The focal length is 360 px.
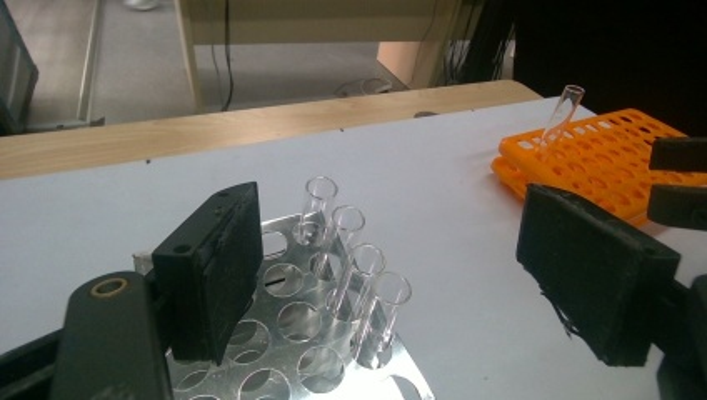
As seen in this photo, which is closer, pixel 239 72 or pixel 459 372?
pixel 459 372

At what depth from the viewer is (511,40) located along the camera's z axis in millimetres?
1409

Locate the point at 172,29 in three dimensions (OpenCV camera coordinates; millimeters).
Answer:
(-1145, -1085, 2278)

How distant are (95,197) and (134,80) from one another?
1786mm

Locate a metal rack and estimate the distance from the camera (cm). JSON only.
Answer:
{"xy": [292, 350], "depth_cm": 15.0}

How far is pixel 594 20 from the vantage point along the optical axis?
3.533 ft

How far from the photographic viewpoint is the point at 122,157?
36.0 cm

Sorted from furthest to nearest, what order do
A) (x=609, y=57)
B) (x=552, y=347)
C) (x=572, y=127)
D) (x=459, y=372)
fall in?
(x=609, y=57) → (x=572, y=127) → (x=552, y=347) → (x=459, y=372)

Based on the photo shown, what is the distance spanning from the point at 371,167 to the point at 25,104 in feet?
5.32

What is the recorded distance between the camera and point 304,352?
0.15 metres

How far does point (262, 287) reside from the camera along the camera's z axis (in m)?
0.17

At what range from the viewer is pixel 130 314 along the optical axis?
0.188 ft

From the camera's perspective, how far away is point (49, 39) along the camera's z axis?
1.95 m

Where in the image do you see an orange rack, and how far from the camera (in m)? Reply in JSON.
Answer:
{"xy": [601, 150], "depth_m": 0.363}

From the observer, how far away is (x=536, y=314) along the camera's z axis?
0.27 metres

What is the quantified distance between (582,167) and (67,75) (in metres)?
2.15

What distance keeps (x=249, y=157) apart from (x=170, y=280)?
0.30 m

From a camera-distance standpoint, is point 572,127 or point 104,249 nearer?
point 104,249

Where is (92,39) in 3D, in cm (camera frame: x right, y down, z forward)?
(-146.8, -90.8, 202.2)
